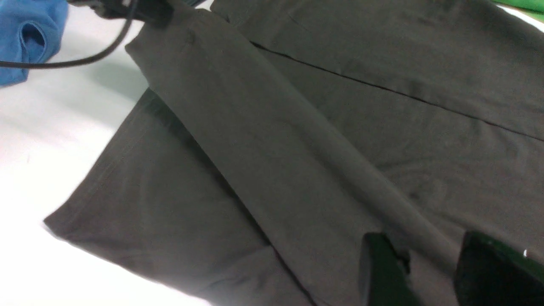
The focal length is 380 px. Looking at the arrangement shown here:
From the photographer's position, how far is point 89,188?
44.1cm

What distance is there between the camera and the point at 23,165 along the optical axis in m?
0.47

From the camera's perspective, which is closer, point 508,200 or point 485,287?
point 485,287

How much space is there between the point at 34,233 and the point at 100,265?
0.09m

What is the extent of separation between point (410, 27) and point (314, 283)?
354 mm

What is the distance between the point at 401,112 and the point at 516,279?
1.248 ft

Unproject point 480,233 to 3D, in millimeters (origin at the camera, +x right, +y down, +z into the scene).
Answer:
(193, 70, 373)

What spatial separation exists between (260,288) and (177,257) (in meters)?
0.09

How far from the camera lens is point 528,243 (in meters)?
0.36

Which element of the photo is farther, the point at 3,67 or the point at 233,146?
the point at 3,67

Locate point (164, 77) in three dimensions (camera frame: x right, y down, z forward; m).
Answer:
(-0.139, -0.100, 0.467)

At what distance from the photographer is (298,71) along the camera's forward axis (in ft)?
1.62

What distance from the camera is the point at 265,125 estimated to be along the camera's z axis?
0.46 meters

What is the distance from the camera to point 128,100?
0.50 m

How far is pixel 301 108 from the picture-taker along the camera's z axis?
0.46 m

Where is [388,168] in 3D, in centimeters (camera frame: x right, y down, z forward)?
(11.6, 1.0, 41.4)

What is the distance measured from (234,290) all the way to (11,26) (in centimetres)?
48.8

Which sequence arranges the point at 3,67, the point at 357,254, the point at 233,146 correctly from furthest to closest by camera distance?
1. the point at 3,67
2. the point at 233,146
3. the point at 357,254

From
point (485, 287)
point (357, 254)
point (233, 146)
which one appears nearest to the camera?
point (485, 287)

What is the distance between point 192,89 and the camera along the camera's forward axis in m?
0.47

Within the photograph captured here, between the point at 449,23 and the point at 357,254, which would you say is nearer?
the point at 357,254

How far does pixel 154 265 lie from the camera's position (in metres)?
0.39

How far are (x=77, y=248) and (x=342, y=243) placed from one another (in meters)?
0.28
